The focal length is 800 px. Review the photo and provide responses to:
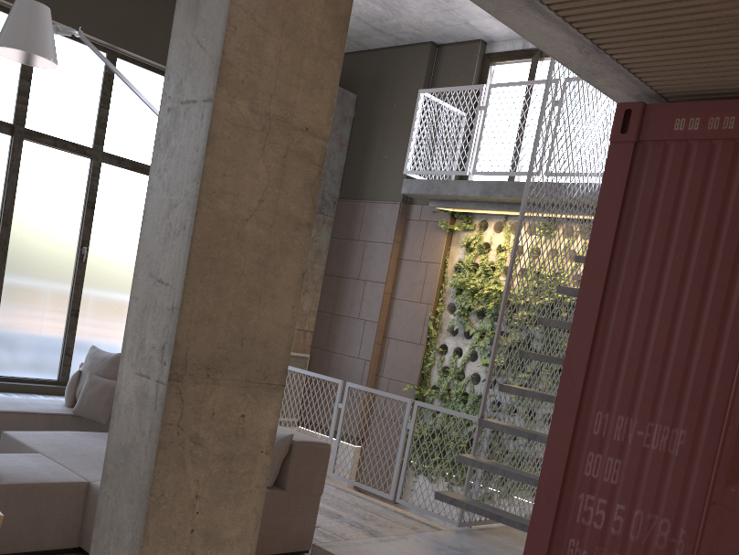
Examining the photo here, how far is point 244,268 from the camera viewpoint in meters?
2.90

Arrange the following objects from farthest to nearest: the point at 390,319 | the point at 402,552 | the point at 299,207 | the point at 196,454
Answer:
1. the point at 390,319
2. the point at 402,552
3. the point at 299,207
4. the point at 196,454

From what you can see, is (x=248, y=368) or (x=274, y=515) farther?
(x=274, y=515)

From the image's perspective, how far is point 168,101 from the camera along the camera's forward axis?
116 inches

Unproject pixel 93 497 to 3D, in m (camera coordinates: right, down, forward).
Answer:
(-1.56, 1.24, 4.40)

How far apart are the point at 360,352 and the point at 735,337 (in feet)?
20.9

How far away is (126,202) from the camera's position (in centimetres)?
1051

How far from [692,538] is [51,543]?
357 cm

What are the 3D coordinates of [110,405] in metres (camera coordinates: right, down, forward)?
(-2.06, 1.01, 6.29)

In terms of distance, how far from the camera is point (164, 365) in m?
2.73

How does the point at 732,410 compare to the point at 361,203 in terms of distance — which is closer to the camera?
the point at 732,410

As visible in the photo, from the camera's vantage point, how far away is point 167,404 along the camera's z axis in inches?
107

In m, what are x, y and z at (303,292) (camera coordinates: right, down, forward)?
(-0.88, 0.20, 10.81)

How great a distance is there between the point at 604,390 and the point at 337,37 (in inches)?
109

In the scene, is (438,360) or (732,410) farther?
(438,360)

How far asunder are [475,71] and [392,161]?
146 cm

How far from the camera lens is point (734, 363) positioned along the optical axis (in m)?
4.32

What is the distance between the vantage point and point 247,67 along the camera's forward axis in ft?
9.31

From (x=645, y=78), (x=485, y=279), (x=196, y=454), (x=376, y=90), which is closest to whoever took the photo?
(x=196, y=454)

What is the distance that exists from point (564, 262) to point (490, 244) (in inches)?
39.8

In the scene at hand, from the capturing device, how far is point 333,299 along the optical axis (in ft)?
35.6

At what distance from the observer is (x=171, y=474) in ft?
9.00

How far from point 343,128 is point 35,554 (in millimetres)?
7767
